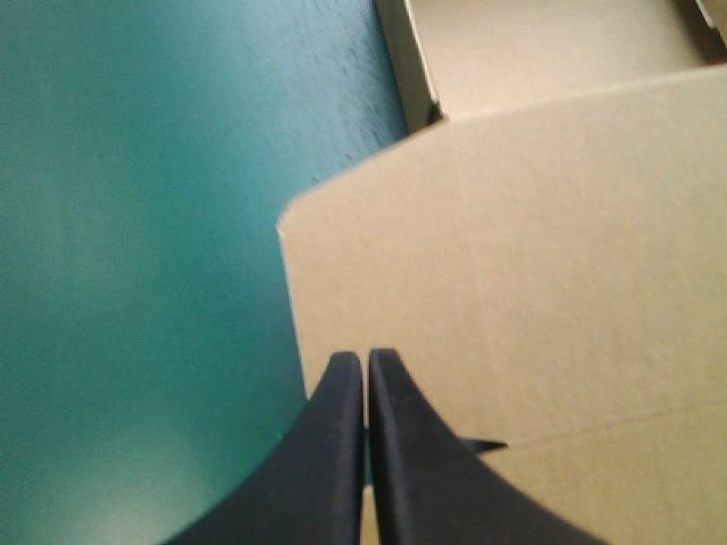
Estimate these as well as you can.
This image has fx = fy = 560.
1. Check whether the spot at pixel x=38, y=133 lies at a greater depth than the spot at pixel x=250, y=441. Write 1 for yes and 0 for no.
1
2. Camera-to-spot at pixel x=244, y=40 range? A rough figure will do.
16 in.
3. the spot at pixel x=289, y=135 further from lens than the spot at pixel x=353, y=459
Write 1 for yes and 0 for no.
1
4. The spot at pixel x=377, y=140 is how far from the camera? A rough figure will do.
15 in.
